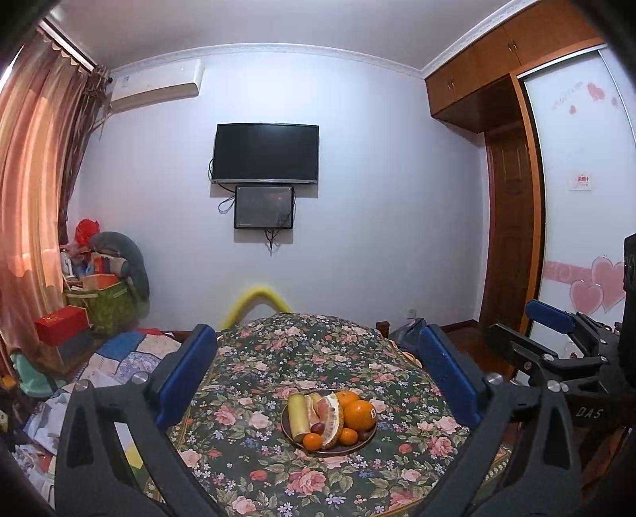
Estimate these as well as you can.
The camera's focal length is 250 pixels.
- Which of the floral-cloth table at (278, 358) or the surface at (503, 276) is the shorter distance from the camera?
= floral-cloth table at (278, 358)
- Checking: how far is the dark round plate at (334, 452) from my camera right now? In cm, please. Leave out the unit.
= 32.5
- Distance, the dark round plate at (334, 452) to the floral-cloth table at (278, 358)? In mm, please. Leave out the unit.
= 412
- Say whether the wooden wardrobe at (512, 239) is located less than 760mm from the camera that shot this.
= Nope
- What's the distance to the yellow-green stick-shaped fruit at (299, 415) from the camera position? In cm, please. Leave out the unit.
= 38.8
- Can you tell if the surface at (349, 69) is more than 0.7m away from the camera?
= Yep
